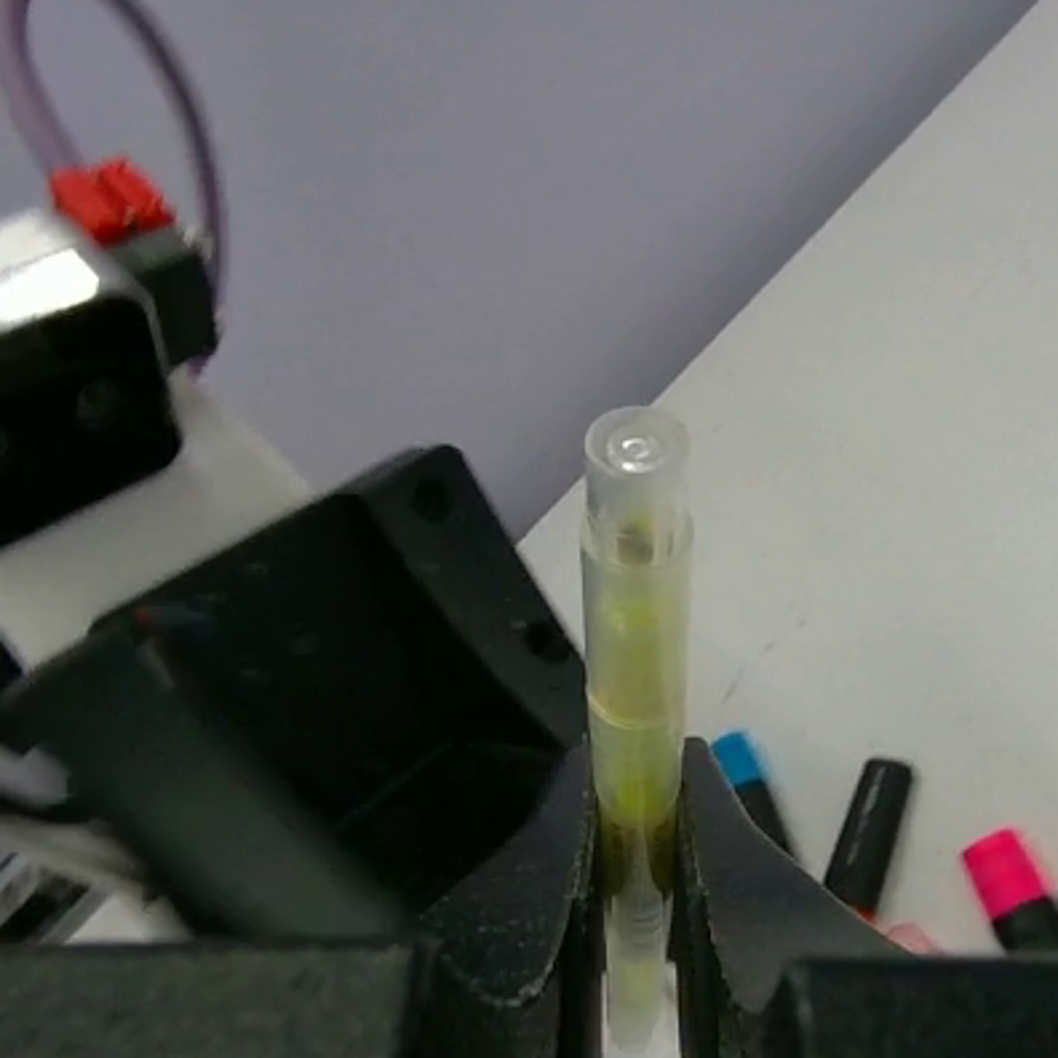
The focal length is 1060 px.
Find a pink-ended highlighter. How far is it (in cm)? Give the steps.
Position in the image: (1027, 923)
Opposite edges: (986, 915), (1046, 886)
Span in pixels = sqrt((1046 - 986)^2 + (915 - 886)^2) = 67 px
Real span ≈ 2.5 cm
Depth = focal length * real span / span in pixels = 1060 * 2.5 / 67 = 39.6 cm
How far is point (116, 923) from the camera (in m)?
0.802
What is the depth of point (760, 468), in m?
0.658
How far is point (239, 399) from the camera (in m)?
0.684
